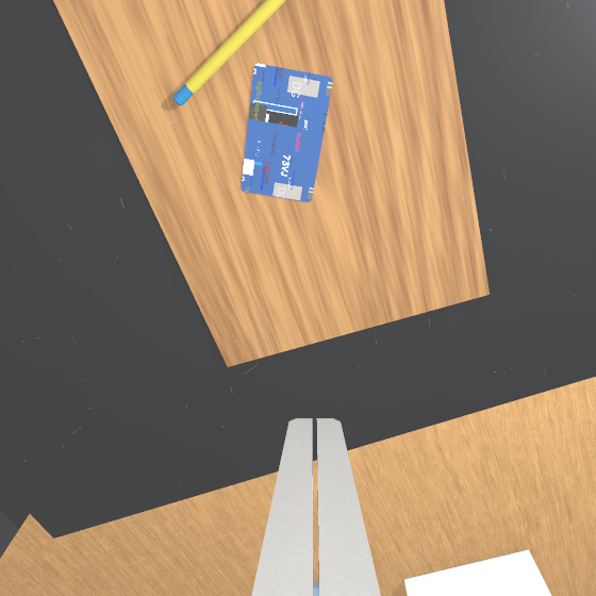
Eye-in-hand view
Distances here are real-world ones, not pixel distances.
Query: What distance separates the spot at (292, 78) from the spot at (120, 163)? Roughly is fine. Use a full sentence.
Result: The actual distance between the spot at (292, 78) and the spot at (120, 163) is close to 5 inches.
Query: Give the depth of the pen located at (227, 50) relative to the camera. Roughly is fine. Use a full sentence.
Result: The distance between the lens and the pen located at (227, 50) is 11 inches.
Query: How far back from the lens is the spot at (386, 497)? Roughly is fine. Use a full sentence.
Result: The distance from the camera to the spot at (386, 497) is 64 inches.
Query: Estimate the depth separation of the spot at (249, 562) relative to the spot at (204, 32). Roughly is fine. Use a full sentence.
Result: The depth gap between the spot at (204, 32) and the farther spot at (249, 562) is 60 inches.
